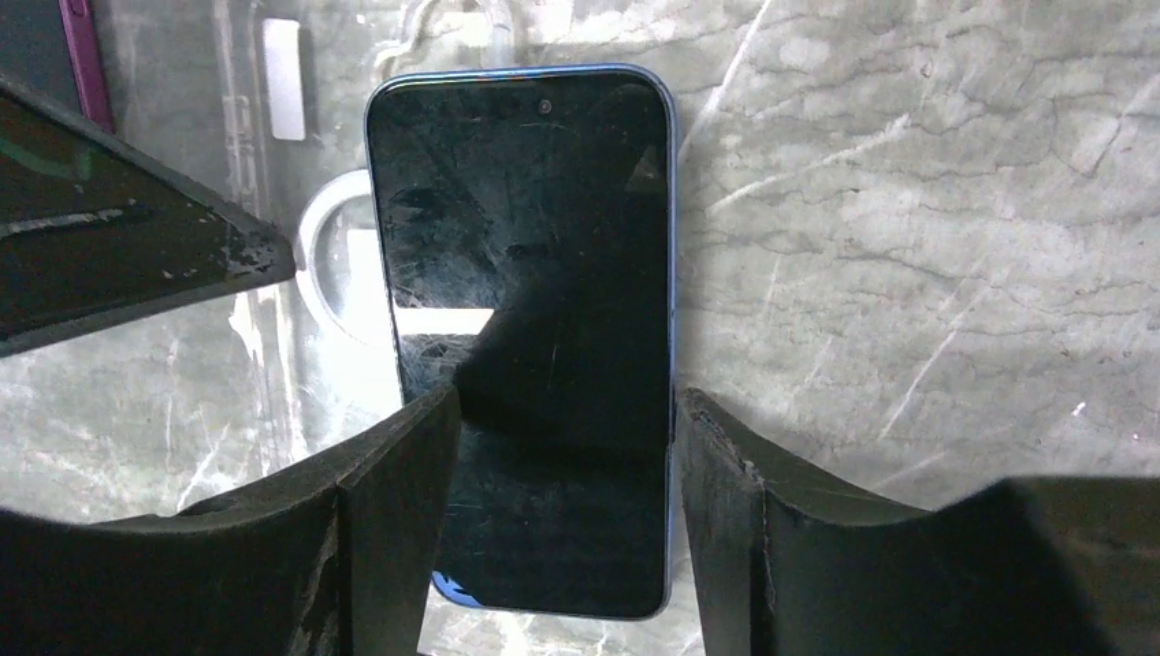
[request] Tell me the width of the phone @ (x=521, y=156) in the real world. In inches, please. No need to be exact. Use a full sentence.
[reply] A gripper closing on the phone @ (x=521, y=156) needs an opening of about 3 inches.
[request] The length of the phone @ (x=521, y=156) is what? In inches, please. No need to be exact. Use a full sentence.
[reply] The real-world length of the phone @ (x=521, y=156) comes to approximately 6 inches.
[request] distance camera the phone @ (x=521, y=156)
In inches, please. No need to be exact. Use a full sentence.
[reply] The phone @ (x=521, y=156) sits 5 inches from the camera.
